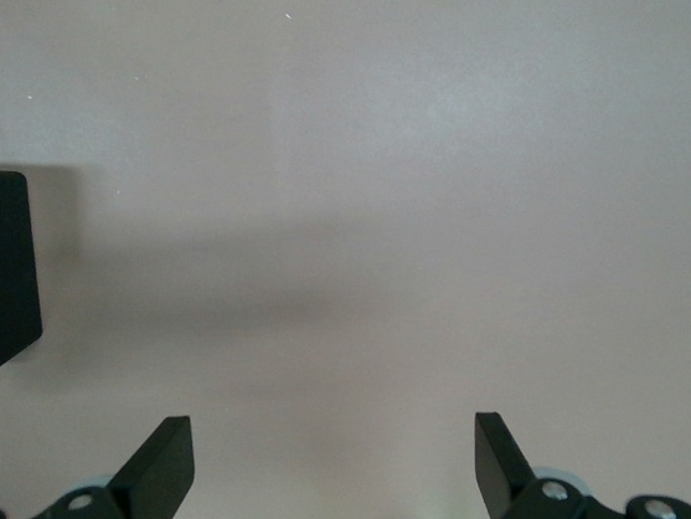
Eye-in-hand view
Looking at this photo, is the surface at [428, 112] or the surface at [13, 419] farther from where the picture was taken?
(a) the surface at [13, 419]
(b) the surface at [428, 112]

(a) the surface at [13, 419]

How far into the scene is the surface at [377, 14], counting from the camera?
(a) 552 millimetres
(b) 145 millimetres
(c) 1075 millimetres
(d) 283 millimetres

(a) 552 millimetres

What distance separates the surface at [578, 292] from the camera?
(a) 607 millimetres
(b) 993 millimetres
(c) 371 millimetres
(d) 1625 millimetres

(a) 607 millimetres

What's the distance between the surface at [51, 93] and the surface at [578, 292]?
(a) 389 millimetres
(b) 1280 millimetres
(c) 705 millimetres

(c) 705 millimetres

